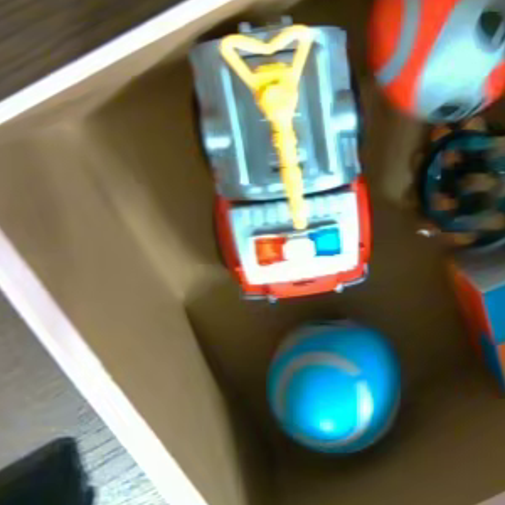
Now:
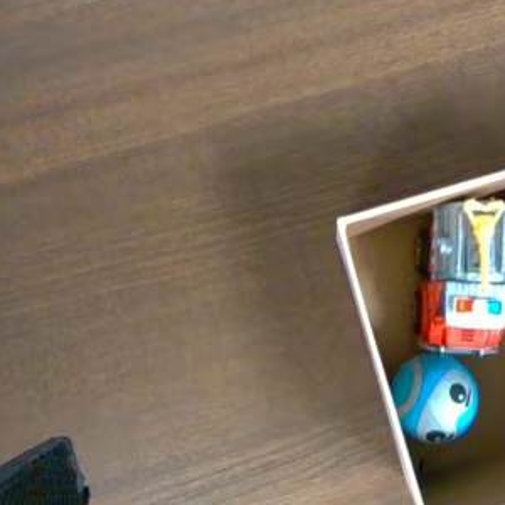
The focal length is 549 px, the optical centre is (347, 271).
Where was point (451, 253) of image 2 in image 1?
[229, 149]
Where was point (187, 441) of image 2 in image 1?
out of view
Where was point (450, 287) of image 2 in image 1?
[239, 217]
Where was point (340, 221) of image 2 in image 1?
out of view
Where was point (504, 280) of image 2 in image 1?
[339, 183]
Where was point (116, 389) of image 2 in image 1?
out of view
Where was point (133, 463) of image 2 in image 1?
out of view
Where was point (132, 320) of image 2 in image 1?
out of view
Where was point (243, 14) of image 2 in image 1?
out of view
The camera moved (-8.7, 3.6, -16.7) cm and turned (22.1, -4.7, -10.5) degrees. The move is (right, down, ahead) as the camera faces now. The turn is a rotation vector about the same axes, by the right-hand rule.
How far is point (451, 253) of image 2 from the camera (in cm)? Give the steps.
In image 1: (229, 149)
Lens distortion: small
Without the rotation = (229, 149) rotated by (-22.1, 4.7, 10.5) degrees = (281, 348)
Disparity in x = 281 - 451 = -170 px
Pixels from centre = 281 - 347 = -66 px
Depth = (focal length * move right - pixels from centre * move ahead) / disparity = (549 * (-8.7) - (-66) * (-16.7)) / (-170) = (-4776.3 - 1102.2) / (-170) = -5878.5 / (-170) = 34.6 cm
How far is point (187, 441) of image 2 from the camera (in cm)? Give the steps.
In image 1: out of view, so can't triangulate
Depth by eye: about 40.3 cm
